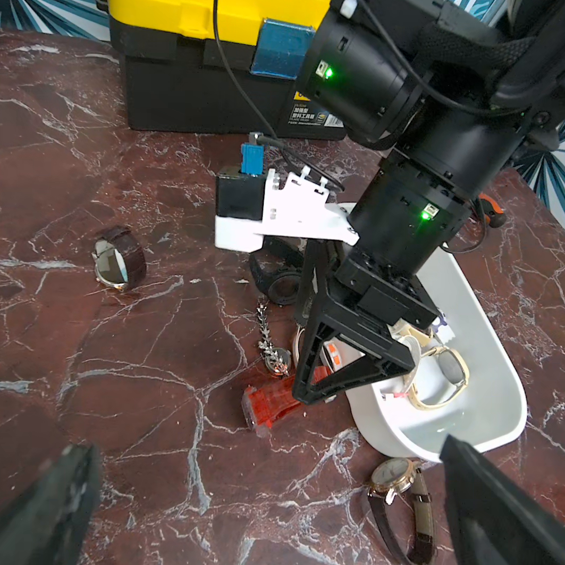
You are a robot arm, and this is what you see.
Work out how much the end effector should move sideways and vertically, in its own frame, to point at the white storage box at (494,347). 22.8 cm right; 15.2 cm down
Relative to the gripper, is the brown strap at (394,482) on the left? No
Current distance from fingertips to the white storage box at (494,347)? 35.1 cm
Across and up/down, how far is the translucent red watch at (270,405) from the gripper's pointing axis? 0.1 cm right; 13.7 cm down
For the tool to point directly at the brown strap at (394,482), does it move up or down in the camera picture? Down
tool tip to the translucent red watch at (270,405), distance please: 19.4 cm
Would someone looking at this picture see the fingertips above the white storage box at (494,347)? No
